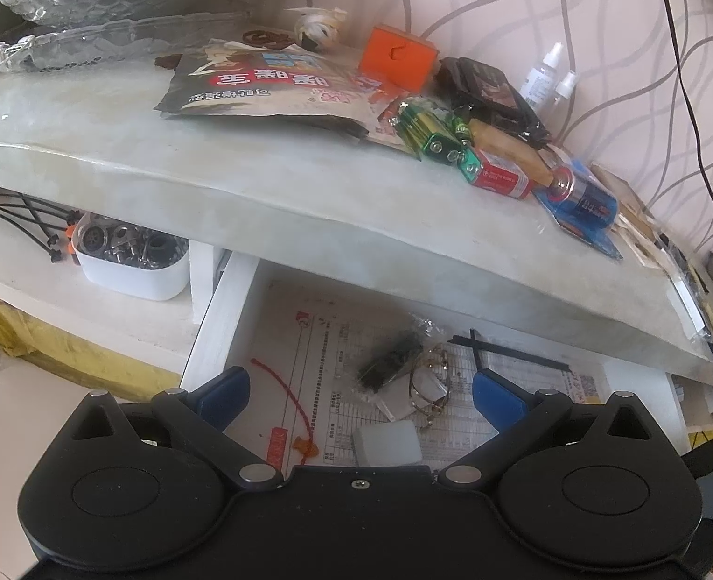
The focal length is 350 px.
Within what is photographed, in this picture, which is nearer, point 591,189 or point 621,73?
point 591,189

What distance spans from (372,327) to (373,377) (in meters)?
0.05

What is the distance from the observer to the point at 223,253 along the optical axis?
20.3cm

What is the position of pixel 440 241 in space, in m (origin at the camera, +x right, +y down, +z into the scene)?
(0.036, -0.021, 0.145)

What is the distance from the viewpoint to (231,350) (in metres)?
0.15

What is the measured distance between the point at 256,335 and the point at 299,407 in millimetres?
62

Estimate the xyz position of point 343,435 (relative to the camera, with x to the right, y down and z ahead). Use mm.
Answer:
(-9, 95, 217)

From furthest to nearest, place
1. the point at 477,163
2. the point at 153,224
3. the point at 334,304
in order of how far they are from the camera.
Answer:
the point at 334,304
the point at 477,163
the point at 153,224

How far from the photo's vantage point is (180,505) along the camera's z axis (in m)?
0.05

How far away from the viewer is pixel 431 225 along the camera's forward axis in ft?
0.49

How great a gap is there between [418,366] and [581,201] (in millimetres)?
179

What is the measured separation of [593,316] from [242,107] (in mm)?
213

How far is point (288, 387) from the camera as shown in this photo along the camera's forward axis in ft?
0.74

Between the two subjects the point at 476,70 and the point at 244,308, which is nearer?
the point at 244,308

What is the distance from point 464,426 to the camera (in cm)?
24.6

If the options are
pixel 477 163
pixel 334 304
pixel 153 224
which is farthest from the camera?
pixel 334 304

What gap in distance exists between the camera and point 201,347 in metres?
0.14

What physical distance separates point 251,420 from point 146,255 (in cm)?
13.8

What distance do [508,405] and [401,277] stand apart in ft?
0.23

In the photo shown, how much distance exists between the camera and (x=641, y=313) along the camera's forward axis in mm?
182

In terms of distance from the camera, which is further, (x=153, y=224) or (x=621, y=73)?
(x=621, y=73)

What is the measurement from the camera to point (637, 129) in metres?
0.39

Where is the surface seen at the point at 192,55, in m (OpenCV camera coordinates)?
(-0.128, -0.181, 0.205)
